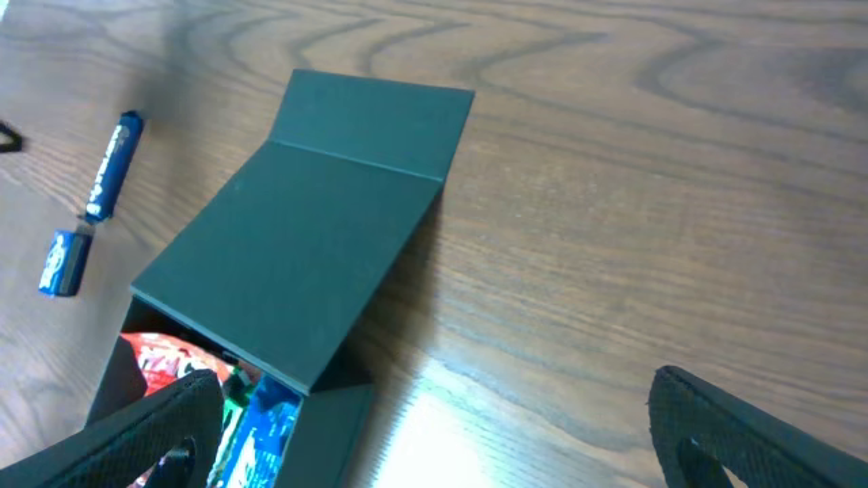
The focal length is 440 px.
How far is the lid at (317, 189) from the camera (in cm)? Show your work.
Actual size ~ 25.4 cm
Endpoints: (219, 341), (387, 82)
Size in the image = sqrt((387 - 219)**2 + (341 - 82)**2) = 309 px
Distance from the camera = focal length * actual size / size in the image = 440 * 25.4 / 309 = 36.2 cm
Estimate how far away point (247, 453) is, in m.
0.29
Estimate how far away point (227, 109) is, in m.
0.47
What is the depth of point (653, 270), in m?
0.28
